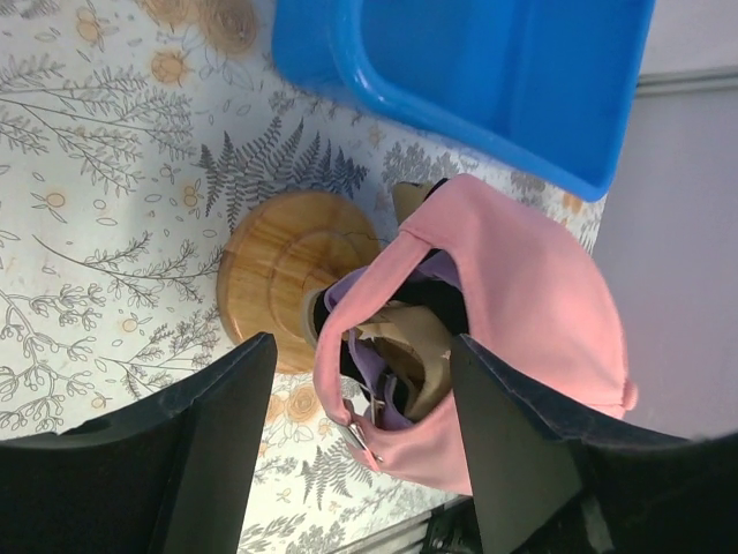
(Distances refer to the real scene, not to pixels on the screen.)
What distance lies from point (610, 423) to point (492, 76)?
50.9 centimetres

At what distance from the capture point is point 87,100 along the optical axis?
0.26 m

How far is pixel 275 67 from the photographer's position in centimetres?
33.1

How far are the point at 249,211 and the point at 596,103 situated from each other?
393 mm

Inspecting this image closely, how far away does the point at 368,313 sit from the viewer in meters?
0.20

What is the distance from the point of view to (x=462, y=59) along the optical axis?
1.523ft

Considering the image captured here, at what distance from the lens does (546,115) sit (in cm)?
50.9

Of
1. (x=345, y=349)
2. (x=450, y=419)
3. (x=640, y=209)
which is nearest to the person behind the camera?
(x=450, y=419)

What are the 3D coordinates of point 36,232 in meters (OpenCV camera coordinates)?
(-0.192, -0.029, 0.254)

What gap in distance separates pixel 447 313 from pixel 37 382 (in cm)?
25.2

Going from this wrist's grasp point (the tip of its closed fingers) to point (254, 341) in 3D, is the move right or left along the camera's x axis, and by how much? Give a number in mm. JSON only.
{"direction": "left", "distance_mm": 31}

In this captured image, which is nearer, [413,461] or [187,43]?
[413,461]

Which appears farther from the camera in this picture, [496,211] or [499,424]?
[496,211]

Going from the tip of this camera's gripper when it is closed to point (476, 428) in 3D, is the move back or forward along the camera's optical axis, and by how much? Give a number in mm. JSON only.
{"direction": "back", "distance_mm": 34}

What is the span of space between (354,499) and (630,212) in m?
0.71

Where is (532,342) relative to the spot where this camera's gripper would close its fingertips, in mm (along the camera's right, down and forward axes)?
(72, 6, 40)

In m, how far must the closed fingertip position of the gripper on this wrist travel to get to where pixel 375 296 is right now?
0.05

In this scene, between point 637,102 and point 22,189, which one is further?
point 637,102

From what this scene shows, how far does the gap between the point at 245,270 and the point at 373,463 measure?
0.17 metres

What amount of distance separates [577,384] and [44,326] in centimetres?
29.7

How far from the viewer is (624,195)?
33.24 inches

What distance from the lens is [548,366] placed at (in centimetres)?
19.3

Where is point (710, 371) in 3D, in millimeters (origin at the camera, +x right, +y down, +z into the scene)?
(565, 145, 737)

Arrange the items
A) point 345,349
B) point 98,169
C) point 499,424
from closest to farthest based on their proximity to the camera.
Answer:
point 499,424 → point 345,349 → point 98,169

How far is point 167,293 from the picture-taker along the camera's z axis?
312 mm

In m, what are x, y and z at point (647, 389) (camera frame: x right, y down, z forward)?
(0.495, 0.190, 0.797)

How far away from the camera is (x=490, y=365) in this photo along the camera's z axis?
11.0 centimetres
